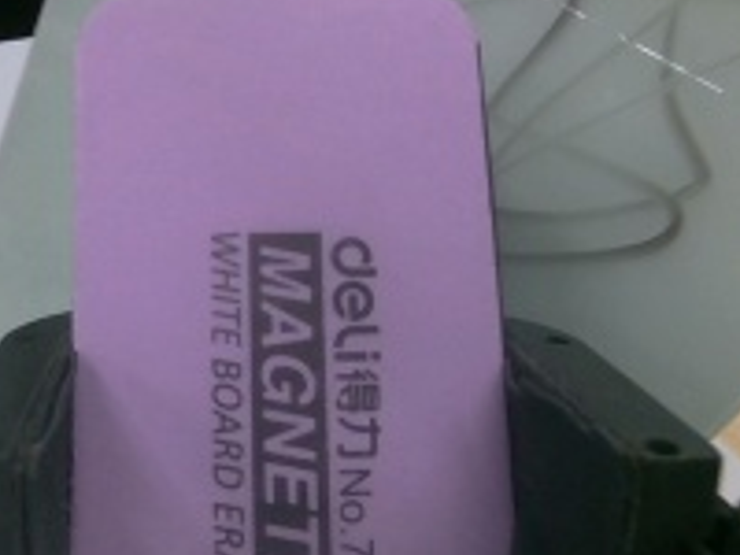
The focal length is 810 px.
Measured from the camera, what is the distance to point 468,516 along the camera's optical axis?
8.8 centimetres

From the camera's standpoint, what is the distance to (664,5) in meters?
0.140

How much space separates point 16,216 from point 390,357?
0.198 m

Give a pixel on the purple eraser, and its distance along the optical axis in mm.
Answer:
(286, 382), 88 mm

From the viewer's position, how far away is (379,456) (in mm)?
88

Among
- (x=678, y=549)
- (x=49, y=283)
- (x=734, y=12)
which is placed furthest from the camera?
(x=49, y=283)

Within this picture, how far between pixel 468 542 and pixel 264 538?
0.071 feet

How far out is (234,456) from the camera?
0.086 meters

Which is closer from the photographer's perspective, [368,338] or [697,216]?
[368,338]

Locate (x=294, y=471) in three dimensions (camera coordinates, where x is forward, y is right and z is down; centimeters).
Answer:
(8.6, -0.8, 2.1)

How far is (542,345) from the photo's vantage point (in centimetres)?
9.5

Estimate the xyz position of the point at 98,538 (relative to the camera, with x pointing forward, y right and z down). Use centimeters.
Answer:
(8.3, -2.9, 2.9)

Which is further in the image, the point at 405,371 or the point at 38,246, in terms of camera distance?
the point at 38,246

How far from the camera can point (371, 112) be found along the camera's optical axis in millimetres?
93

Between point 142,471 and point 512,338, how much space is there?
0.044 meters

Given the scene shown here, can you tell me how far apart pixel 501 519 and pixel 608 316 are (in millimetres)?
64

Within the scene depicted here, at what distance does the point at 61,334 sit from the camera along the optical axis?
90mm

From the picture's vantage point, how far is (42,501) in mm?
68
